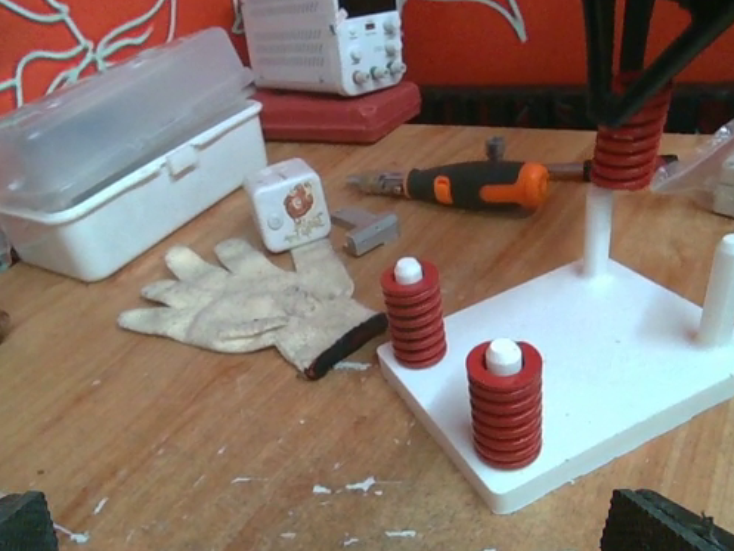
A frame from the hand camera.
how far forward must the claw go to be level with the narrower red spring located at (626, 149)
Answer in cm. 21.2
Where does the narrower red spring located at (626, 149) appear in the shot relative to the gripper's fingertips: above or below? above
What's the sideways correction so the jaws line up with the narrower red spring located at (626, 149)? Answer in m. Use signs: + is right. 0.143
